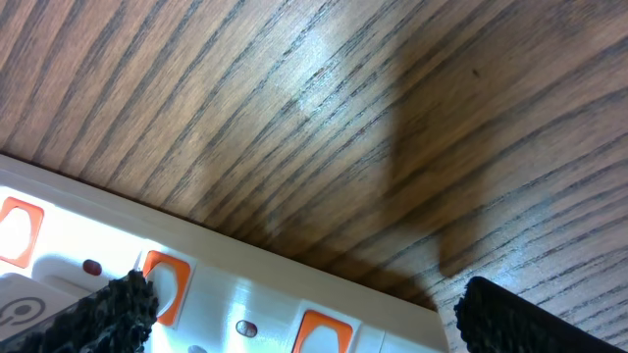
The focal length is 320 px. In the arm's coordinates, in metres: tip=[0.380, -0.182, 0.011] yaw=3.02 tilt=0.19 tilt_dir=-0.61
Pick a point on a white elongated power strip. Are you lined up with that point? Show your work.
White elongated power strip: pixel (247, 300)
Going straight down, the gripper lands at: (312, 286)
Gap right in the picture ~ -0.019 m
Gap up in the picture ~ -0.004 m
Picture right, in the arm's axes = (cos(yaw), sin(yaw)) = (cos(3.02), sin(3.02)) = (-0.993, 0.121)
Picture up, in the arm's axes = (-sin(yaw), cos(yaw)) = (-0.121, -0.993)
Move = gap right * picture right + gap up * picture up = -0.019 * (-0.993, 0.121) + (-0.004) * (-0.121, -0.993) = (0.019, 0.002) m
Target = tip + move = (0.380, -0.182) + (0.019, 0.002) = (0.399, -0.180) m
Distance to move = sqrt(0.019**2 + 0.002**2) = 0.019 m
Lined up (within 0.02 m)? 0.019 < 0.02, so yes
